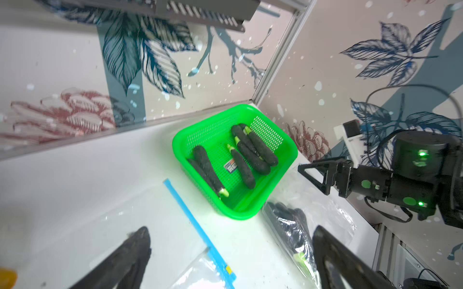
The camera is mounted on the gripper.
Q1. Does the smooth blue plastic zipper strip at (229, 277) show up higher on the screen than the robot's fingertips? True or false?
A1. false

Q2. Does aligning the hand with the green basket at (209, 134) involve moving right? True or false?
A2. false

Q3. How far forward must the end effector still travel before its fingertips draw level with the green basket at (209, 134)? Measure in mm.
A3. 412 millimetres

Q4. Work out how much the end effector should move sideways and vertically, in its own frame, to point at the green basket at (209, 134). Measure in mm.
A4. left by 65 millimetres, down by 127 millimetres

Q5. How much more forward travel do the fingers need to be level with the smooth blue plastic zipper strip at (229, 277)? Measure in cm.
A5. 12 centimetres

